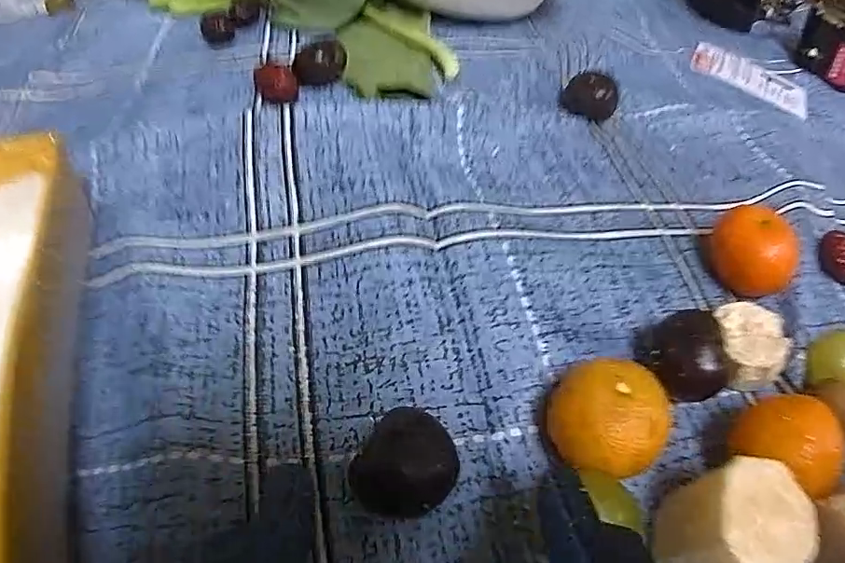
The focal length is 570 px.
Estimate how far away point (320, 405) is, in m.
0.158
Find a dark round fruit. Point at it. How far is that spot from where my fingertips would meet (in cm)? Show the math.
Where the fingertips would meet: pixel (426, 476), depth ≈ 13.1 cm
Dark round fruit: pixel (403, 462), depth ≈ 12.9 cm
Ahead = object depth - fingertip depth = 12.9 - 13.1 = -0.2 cm
Right of the fingertips ≈ -0.5 cm
Down from the fingertips ≈ -0.4 cm
Distance = √(ahead² + right² + down²) = √((-0.2)² + (-0.5)² + (-0.4)²) = 0.7 cm
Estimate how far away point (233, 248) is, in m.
0.189
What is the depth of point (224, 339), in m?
0.167
